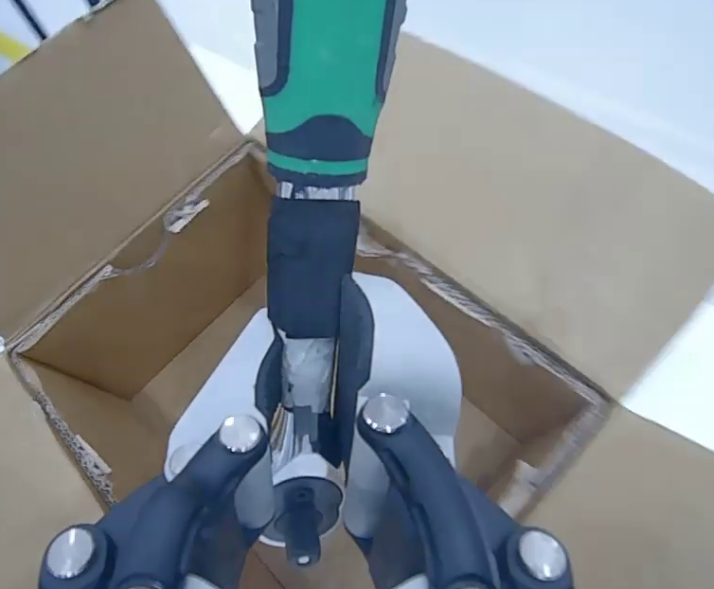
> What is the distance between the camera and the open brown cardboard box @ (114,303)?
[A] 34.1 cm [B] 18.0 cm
A
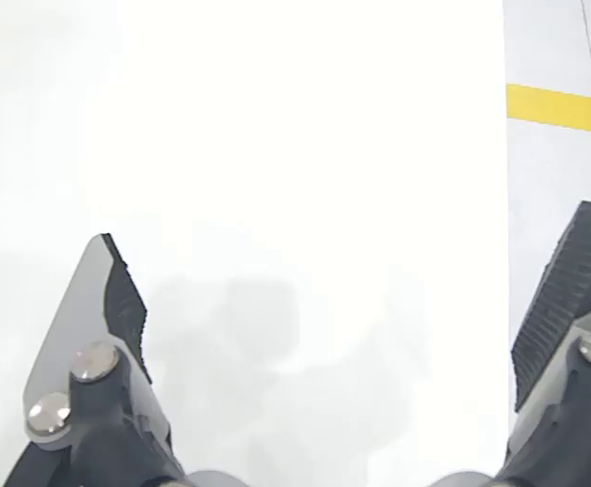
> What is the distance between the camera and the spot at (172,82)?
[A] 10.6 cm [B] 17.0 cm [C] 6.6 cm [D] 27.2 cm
D
